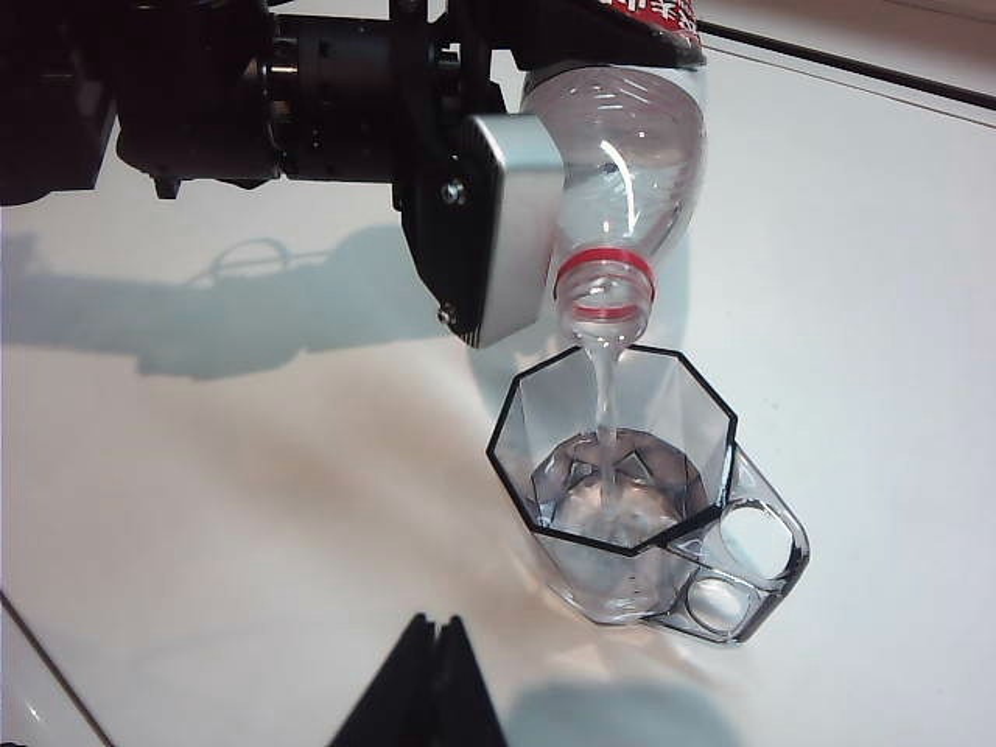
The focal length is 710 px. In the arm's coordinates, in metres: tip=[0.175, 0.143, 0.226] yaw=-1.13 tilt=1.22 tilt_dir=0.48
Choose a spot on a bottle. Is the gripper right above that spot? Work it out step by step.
Bottle: at (623, 156)
Going straight down, the gripper lands: below the image
Offset right in the image ≈ 0.037 m
Offset up in the image ≈ 0.153 m
Image right, in the arm's axes = (cos(yaw), sin(yaw)) = (cos(-1.13), sin(-1.13)) = (0.427, -0.904)
Image up, in the arm's axes = (-sin(yaw), cos(yaw)) = (0.904, 0.427)
Move = offset right · image right + offset up · image up = 0.037 · (0.427, -0.904) + 0.153 · (0.904, 0.427) = (0.154, 0.032) m
Target = tip + move = (0.175, 0.143) + (0.154, 0.032) = (0.329, 0.175) m
Distance to move = √(0.154² + 0.032²) = 0.157 m
Lined up (within 0.02 m)? 0.157 ≥ 0.02, so no
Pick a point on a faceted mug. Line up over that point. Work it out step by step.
Faceted mug: at (629, 500)
Going straight down, the gripper lands: below the image
Offset right in the image ≈ 0.041 m
Offset up in the image ≈ 0.123 m
Image right, in the arm's axes = (cos(yaw), sin(yaw)) = (cos(-1.13), sin(-1.13)) = (0.427, -0.904)
Image up, in the arm's axes = (-sin(yaw), cos(yaw)) = (0.904, 0.427)
Move = offset right · image right + offset up · image up = 0.041 · (0.427, -0.904) + 0.123 · (0.904, 0.427) = (0.129, 0.015) m
Target = tip + move = (0.175, 0.143) + (0.129, 0.015) = (0.304, 0.158) m
Distance to move = √(0.129² + 0.015²) = 0.130 m
Lined up already (within 0.02 m)? 0.130 ≥ 0.02, so no
